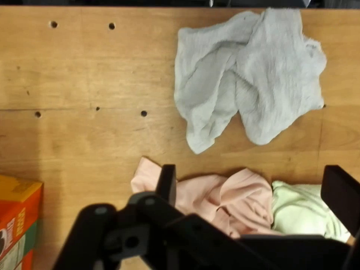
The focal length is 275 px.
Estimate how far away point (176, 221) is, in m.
0.094
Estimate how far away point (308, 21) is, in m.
0.410
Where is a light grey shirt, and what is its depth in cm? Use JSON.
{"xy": [276, 75], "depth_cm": 35.1}
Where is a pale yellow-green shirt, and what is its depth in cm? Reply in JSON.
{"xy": [300, 213], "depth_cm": 44.0}
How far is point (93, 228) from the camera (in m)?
0.097
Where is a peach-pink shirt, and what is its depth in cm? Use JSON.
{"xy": [234, 199], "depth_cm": 43.0}
